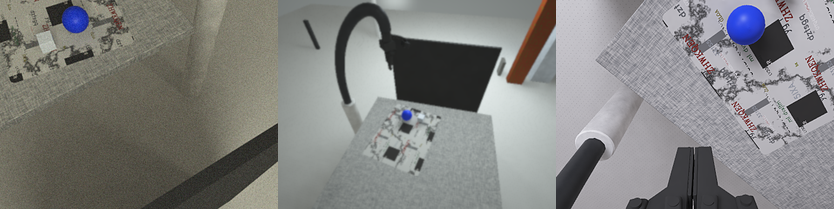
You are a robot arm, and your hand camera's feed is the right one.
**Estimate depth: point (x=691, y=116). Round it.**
0.50 meters

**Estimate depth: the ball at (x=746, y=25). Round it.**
0.34 meters

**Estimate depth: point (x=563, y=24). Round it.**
1.07 meters

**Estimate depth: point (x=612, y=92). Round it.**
1.22 meters

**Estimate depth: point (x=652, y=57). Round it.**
0.44 meters

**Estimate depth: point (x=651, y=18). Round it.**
0.41 meters

